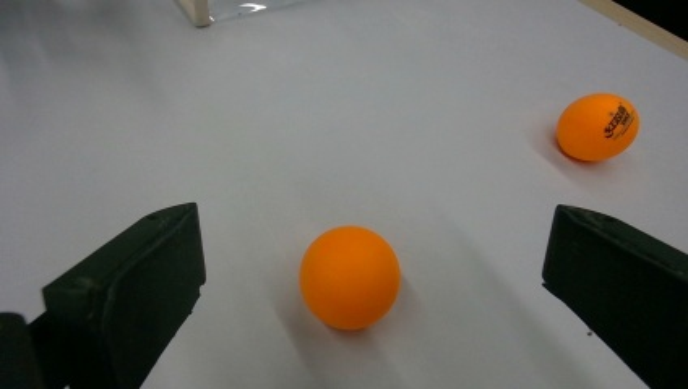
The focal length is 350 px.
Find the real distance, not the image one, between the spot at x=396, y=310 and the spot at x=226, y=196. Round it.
4 in
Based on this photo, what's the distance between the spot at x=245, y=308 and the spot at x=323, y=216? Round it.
2 in
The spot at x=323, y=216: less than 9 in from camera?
Yes
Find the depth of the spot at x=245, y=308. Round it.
6 in
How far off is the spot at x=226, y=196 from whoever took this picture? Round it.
7 in
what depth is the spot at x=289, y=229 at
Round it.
7 in
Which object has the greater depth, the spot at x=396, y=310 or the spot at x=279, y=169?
The spot at x=279, y=169
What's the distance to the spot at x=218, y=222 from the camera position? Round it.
7 in
